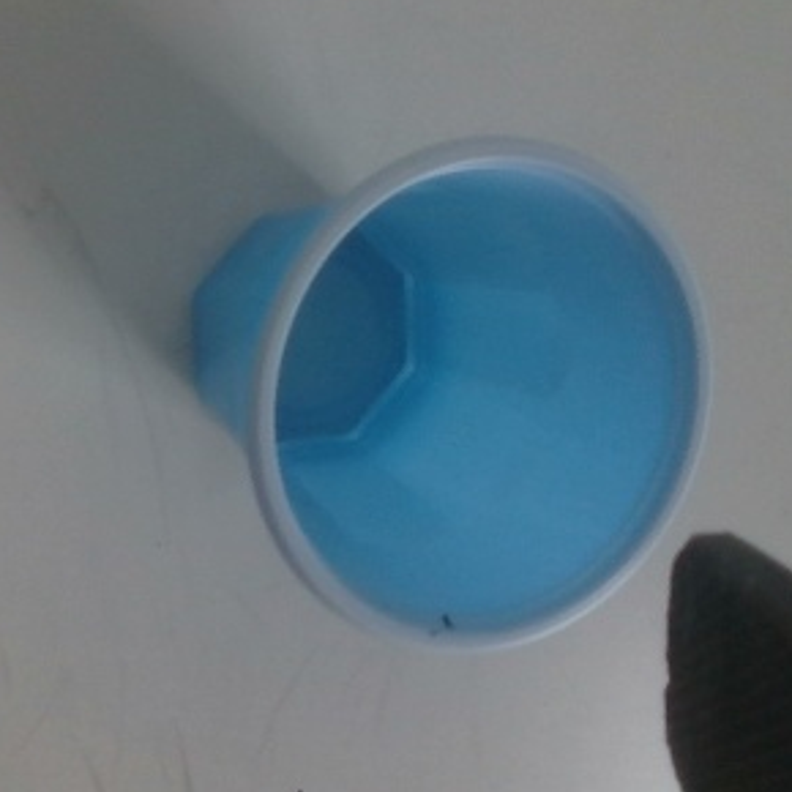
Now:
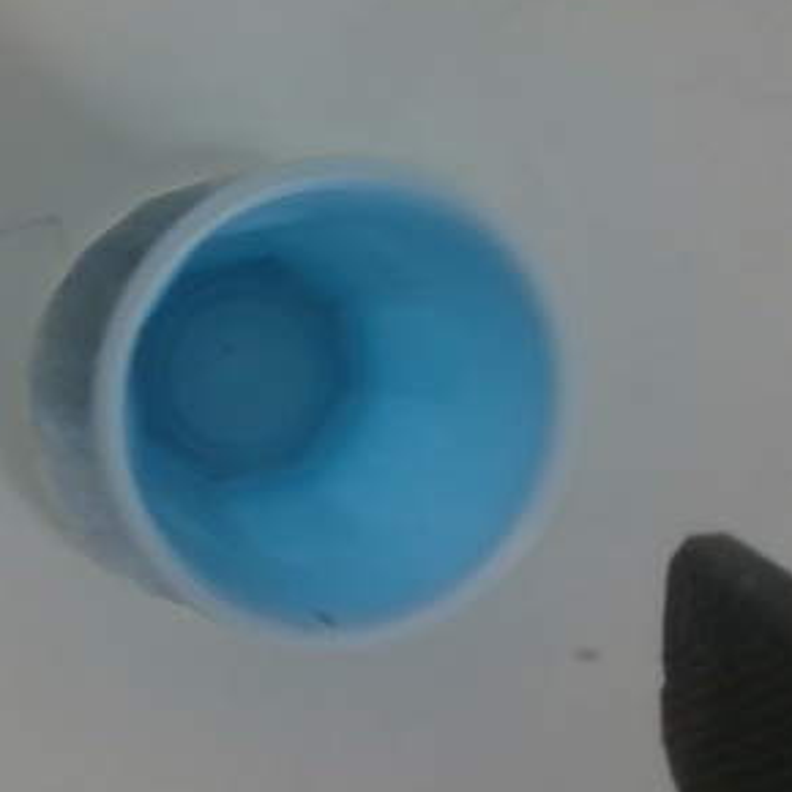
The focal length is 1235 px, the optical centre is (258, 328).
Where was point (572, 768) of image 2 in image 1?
out of view
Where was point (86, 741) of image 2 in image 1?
out of view
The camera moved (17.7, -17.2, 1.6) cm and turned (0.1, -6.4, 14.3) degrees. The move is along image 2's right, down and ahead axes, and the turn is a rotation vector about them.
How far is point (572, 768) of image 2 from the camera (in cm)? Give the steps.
In image 1: out of view, so can't triangulate
Depth ≈ 28.4 cm
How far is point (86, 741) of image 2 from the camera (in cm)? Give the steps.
In image 1: out of view, so can't triangulate
Depth ≈ 25.8 cm
